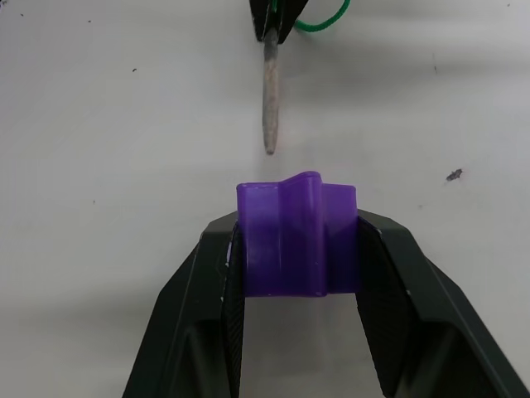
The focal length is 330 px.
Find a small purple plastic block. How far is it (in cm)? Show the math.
Position in the image: (299, 220)
Edges: (295, 176), (303, 295)
Size in pixels = sqrt((303 - 295)^2 + (295 - 176)^2) = 119 px
Real size ≈ 2.9 cm
Distance = focal length * real size / size in pixels = 330 * 2.9 / 119 = 8.0 cm
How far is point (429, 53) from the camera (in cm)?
14.0
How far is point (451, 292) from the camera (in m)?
0.062
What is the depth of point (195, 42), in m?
0.130
